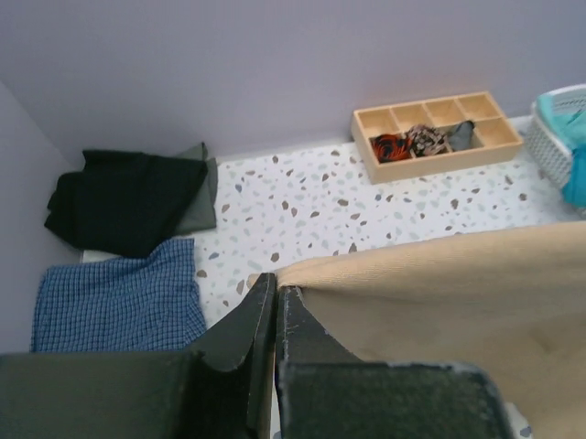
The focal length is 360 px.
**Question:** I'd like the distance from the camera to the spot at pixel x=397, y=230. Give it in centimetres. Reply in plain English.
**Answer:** The distance between the lens and the spot at pixel x=397, y=230 is 66.4cm.

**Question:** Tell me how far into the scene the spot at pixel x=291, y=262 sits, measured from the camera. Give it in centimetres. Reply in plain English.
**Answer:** The distance between the lens and the spot at pixel x=291, y=262 is 63.2cm.

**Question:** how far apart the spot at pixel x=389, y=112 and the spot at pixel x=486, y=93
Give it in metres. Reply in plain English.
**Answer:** The Euclidean distance from the spot at pixel x=389, y=112 to the spot at pixel x=486, y=93 measures 0.225m.

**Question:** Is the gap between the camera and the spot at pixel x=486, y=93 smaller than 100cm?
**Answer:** yes

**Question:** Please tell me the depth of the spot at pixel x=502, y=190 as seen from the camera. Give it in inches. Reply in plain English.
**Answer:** The estimated depth of the spot at pixel x=502, y=190 from the camera is 27.9in.

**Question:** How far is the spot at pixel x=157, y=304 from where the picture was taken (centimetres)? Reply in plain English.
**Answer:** Along the camera's viewing axis, the spot at pixel x=157, y=304 is 56.1cm out.

